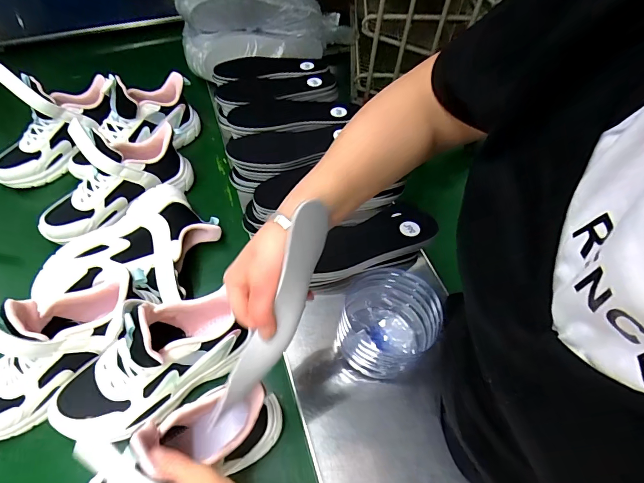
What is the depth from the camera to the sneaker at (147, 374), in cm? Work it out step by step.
Edges: (51, 425), (228, 303)
Physical span across the view: about 24.1 cm
Apparent span = sqrt((228 - 51)^2 + (425 - 303)^2) = 215 px
Focal length: about 380 px
Depth = focal length * physical span / apparent span = 380 * 24.1 / 215 = 42.6 cm
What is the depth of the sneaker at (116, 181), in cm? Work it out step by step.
Edges: (38, 228), (190, 163)
Physical span across the view: about 26.1 cm
Apparent span = sqrt((190 - 38)^2 + (228 - 163)^2) = 165 px
Depth = focal length * physical span / apparent span = 380 * 26.1 / 165 = 60.1 cm
